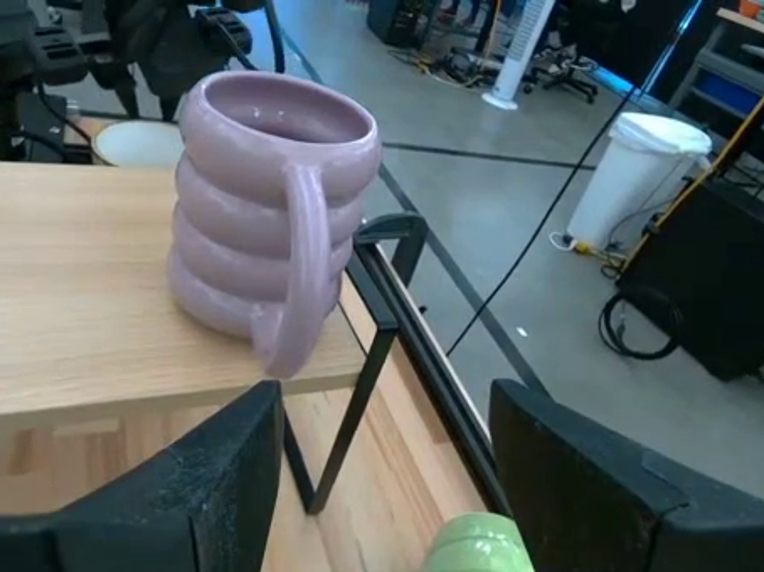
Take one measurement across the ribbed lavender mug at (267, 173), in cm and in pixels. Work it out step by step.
Real span ≈ 12.3 cm
Endpoints: (217, 330), (298, 79)
Span in the image = √((298 - 217)² + (330 - 79)²) = 264 px
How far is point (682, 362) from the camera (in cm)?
228.4
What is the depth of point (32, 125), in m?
0.55
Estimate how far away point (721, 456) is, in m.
1.92
